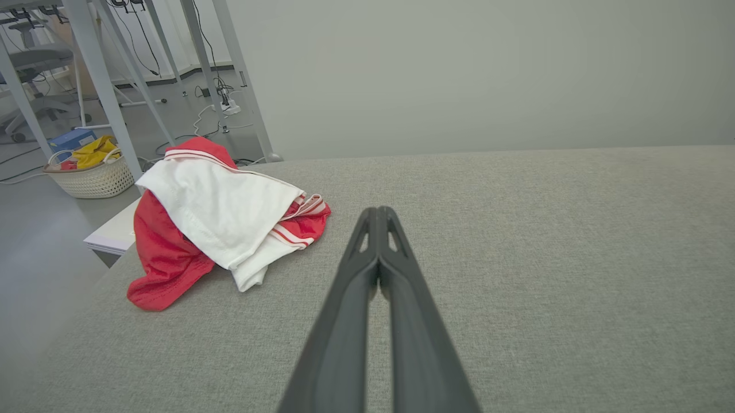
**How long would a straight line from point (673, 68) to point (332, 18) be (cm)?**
~68.7 cm

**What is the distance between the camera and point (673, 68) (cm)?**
~52.3 cm

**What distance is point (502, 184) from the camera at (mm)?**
~356 mm

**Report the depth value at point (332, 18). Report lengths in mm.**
~536 mm

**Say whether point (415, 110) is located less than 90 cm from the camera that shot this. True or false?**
true

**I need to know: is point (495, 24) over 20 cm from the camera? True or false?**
true

